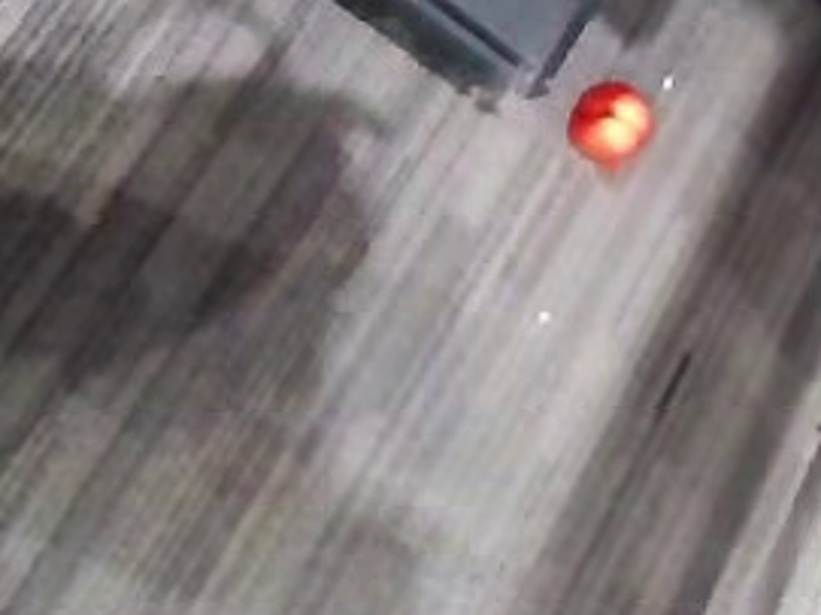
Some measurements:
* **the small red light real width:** 6 centimetres
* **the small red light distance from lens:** 68 centimetres
